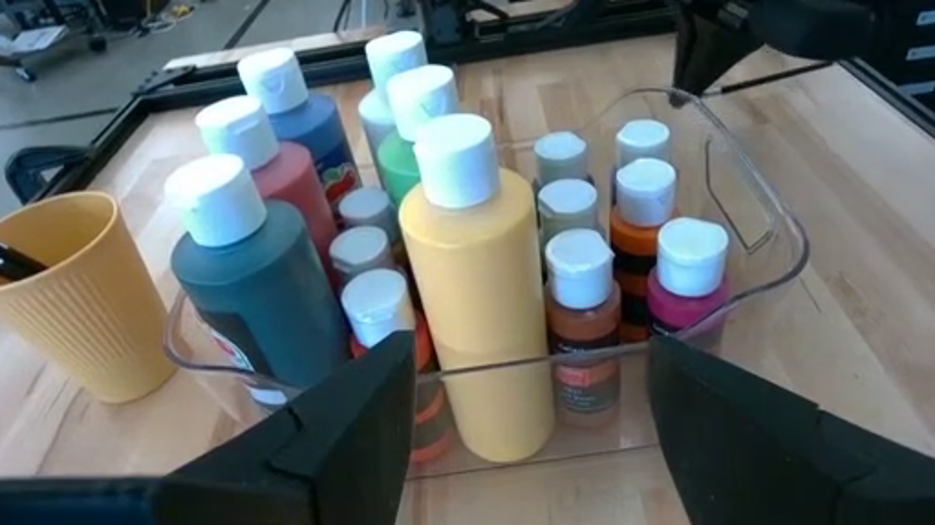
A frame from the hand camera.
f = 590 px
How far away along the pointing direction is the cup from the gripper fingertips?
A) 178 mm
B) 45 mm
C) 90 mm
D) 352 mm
A) 178 mm
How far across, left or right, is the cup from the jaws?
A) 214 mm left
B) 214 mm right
A) 214 mm left
